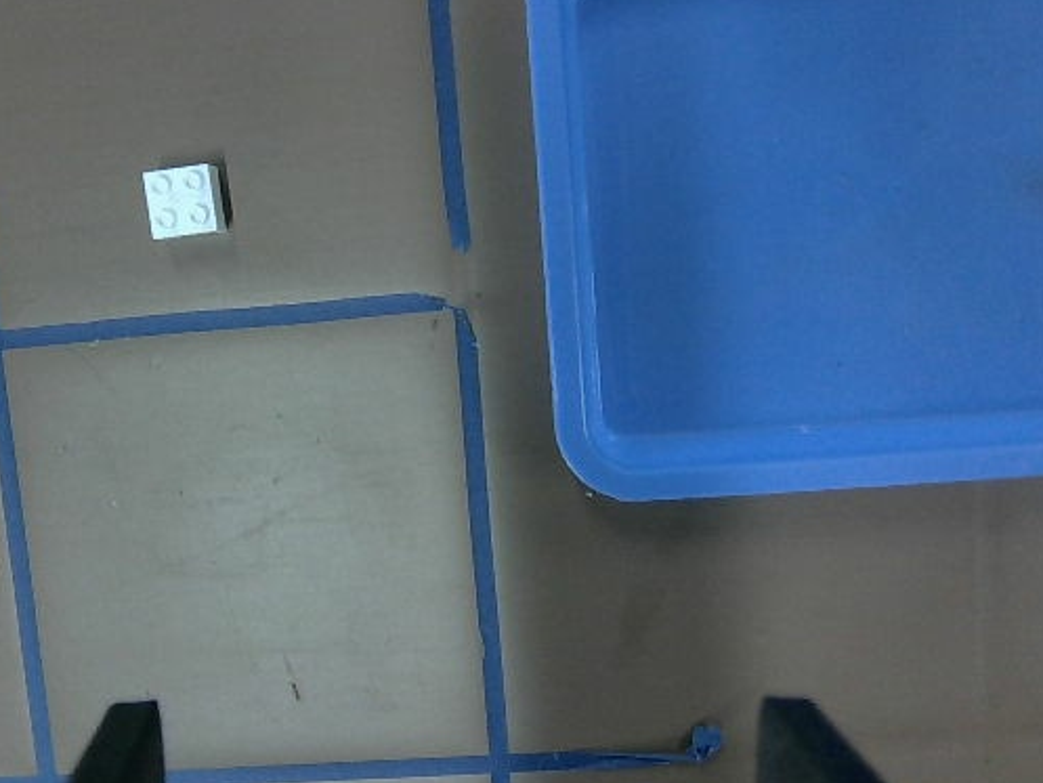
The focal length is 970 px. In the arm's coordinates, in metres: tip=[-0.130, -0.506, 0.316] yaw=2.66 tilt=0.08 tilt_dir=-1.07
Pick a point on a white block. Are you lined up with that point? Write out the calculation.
White block: at (185, 208)
Where the gripper would land: (465, 433)
Offset right in the picture ≈ -0.131 m
Offset up in the picture ≈ 0.112 m
Picture right, in the arm's axes = (cos(yaw), sin(yaw)) = (cos(2.66), sin(2.66)) = (-0.886, 0.463)
Picture up, in the arm's axes = (-sin(yaw), cos(yaw)) = (-0.463, -0.886)
Move = offset right · picture right + offset up · picture up = -0.131 · (-0.886, 0.463) + 0.112 · (-0.463, -0.886) = (0.064, -0.160) m
Goal = tip + move = (-0.130, -0.506) + (0.064, -0.160) = (-0.066, -0.666) m
Length of the move = √(0.064² + (-0.160)²) = 0.172 m
Lined up (within 0.02 m)? 0.172 ≥ 0.02, so no
